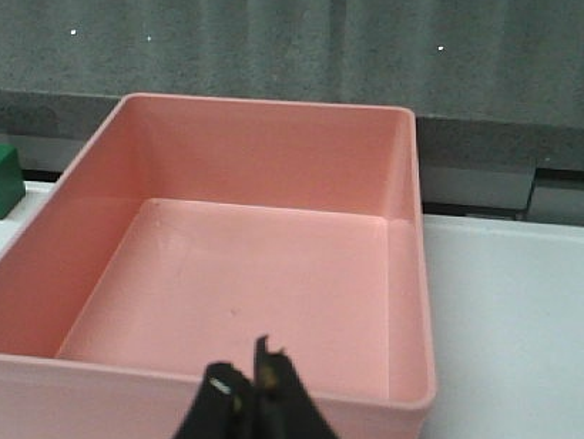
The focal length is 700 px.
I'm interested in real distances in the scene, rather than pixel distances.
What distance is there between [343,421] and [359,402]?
0.047ft

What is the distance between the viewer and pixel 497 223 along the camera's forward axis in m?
0.622

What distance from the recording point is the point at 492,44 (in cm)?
72.6

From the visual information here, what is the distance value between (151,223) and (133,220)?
0.016 meters

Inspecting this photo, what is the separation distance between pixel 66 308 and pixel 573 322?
35.5 cm

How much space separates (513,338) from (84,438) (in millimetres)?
299

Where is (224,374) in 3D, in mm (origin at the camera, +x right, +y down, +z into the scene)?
(-10, 24, 106)

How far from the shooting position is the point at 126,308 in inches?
19.72

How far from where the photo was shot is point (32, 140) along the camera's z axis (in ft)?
2.073

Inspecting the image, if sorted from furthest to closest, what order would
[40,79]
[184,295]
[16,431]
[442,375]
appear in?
1. [40,79]
2. [184,295]
3. [442,375]
4. [16,431]

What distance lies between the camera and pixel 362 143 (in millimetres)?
580

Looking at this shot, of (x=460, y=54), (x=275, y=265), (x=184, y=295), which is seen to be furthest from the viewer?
(x=460, y=54)

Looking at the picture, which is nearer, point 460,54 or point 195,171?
point 195,171

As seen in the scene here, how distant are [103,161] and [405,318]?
0.254m

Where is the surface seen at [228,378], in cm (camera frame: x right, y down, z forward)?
(-0.9, 2.4, 10.4)

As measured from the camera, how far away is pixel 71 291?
0.478 m

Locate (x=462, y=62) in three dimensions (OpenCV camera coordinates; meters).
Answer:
(0.161, -0.150, 0.685)

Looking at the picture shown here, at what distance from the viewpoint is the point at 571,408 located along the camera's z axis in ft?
1.475

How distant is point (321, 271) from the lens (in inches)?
21.63

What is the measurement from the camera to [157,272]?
1.764 ft

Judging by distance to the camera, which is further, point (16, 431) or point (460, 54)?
point (460, 54)

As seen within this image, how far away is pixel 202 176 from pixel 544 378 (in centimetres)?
31.3

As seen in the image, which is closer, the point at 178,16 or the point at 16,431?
the point at 16,431
